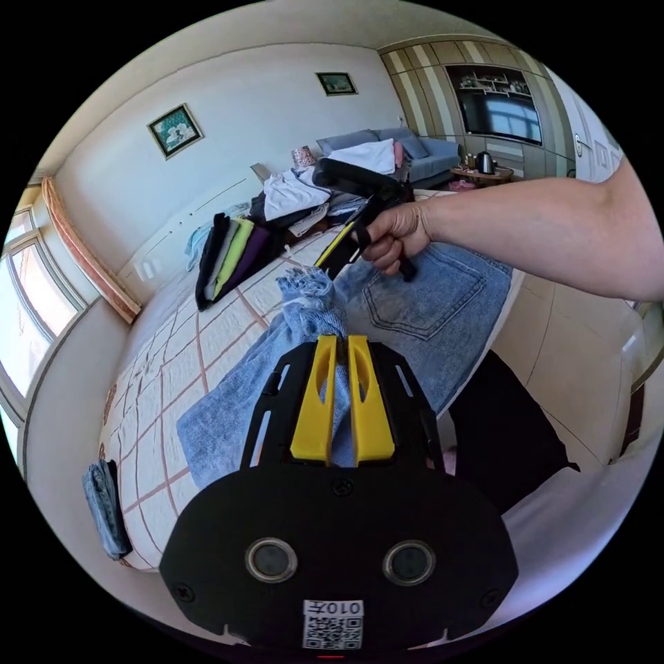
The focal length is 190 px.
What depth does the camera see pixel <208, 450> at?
Around 30.9 cm.
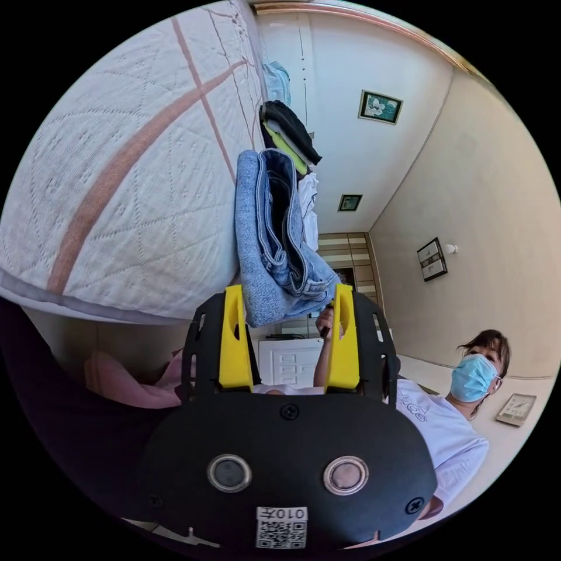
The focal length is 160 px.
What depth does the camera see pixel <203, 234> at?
Around 16.6 cm.
